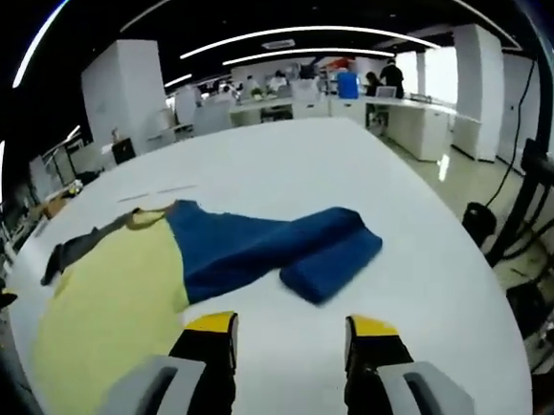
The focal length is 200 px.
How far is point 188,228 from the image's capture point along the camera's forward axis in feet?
0.901

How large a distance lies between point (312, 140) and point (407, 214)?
0.392 metres

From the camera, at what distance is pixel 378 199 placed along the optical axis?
10.67 inches

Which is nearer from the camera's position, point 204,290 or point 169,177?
point 204,290

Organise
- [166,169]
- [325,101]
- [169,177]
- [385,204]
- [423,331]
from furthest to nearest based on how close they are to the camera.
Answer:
[325,101], [166,169], [169,177], [385,204], [423,331]

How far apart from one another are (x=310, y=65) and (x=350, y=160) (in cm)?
618.1

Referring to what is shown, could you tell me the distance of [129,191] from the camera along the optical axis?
502mm

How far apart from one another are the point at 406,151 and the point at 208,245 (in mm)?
3083

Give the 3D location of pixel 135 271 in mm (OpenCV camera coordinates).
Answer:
(-190, 80, 213)

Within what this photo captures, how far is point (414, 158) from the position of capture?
2.233 meters

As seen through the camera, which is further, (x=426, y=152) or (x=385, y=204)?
(x=426, y=152)

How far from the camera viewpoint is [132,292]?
18.4 centimetres

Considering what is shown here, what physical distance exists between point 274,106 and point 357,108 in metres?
0.908

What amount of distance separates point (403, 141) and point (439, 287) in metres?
3.067

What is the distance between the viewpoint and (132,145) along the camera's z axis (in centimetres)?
224.4

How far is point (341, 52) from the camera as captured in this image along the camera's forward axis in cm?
452.5

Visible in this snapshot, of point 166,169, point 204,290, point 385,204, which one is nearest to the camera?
point 204,290

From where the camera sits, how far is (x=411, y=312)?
0.416ft

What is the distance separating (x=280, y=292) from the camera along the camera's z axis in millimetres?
174

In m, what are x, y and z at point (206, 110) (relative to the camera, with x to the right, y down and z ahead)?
(-0.686, -0.944, 1.719)

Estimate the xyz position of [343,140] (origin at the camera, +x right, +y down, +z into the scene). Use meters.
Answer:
(0.186, -0.195, 0.537)

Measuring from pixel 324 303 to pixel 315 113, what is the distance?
7.059 ft

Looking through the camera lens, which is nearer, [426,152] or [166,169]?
[166,169]
